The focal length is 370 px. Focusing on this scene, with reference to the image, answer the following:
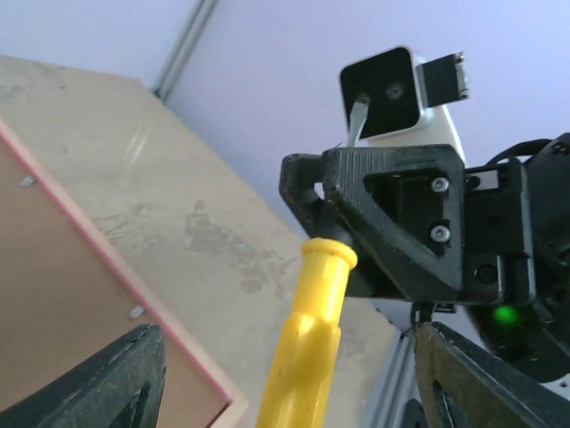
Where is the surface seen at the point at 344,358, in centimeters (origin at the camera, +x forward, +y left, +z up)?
(48.4, -7.8, -19.0)

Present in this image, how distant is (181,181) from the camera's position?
22.55 inches

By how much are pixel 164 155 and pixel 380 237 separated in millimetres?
537

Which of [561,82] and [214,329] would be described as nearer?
[214,329]

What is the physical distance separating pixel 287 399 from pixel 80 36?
2.308ft

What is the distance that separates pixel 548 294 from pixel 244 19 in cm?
69.9

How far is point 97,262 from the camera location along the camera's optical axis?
1.176 ft

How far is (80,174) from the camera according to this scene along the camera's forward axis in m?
0.446

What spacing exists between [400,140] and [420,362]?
13.1cm

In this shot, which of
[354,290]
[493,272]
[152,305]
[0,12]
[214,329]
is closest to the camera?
[493,272]

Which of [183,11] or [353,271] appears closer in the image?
[353,271]

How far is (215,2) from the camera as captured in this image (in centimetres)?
73.9

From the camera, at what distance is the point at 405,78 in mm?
188

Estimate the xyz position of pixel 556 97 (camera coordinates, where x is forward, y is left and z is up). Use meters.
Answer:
(0.549, -0.406, 0.175)

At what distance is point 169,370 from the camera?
0.318m

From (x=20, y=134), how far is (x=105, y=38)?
0.991 feet

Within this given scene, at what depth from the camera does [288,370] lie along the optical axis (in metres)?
0.104

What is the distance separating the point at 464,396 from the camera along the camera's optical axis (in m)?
0.079

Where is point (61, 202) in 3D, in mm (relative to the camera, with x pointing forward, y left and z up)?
(382, 233, 12)

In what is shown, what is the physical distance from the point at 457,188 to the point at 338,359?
0.376 meters

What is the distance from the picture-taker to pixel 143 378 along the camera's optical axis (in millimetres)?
90

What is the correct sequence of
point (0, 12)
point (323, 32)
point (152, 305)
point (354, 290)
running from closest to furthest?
point (354, 290) < point (152, 305) < point (0, 12) < point (323, 32)
